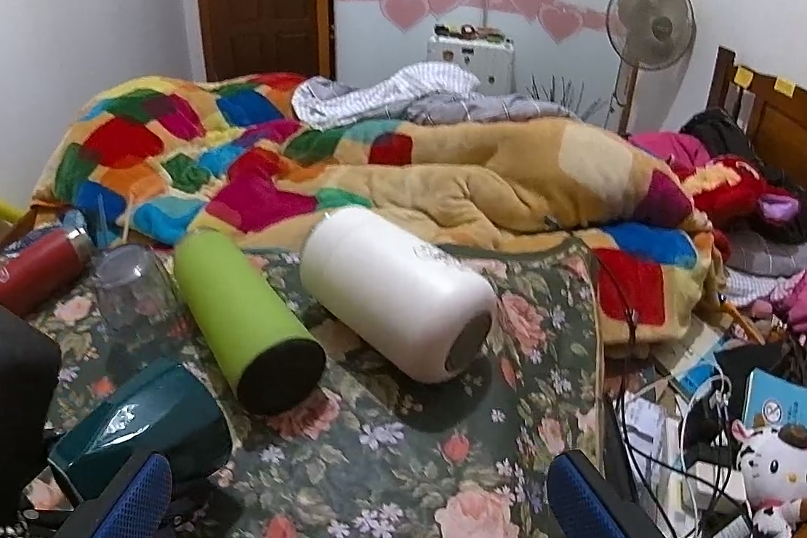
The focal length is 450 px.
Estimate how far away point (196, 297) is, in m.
0.324
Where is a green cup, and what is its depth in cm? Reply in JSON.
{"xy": [269, 358], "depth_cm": 26.8}
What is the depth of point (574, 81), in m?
1.710
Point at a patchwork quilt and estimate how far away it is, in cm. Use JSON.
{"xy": [169, 155], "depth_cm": 78.3}
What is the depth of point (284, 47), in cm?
233.1
